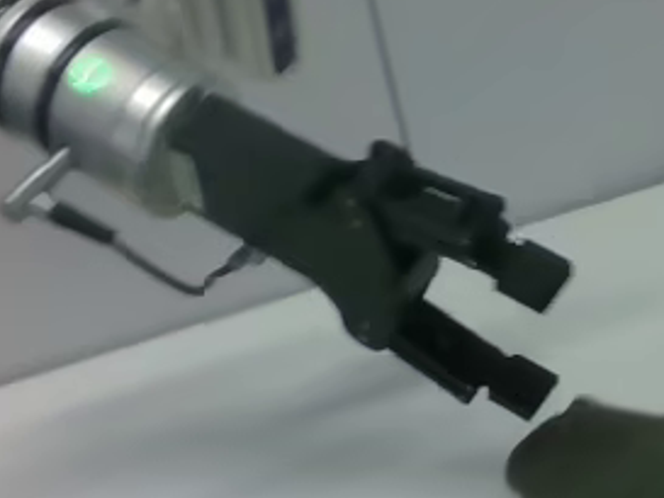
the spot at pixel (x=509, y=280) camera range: 21 inches
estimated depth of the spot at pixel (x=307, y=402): 27 inches
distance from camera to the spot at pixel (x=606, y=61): 36 inches
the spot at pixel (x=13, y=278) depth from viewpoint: 32 inches
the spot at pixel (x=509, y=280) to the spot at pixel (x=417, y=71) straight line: 14 inches
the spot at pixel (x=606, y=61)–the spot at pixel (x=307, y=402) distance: 13 inches
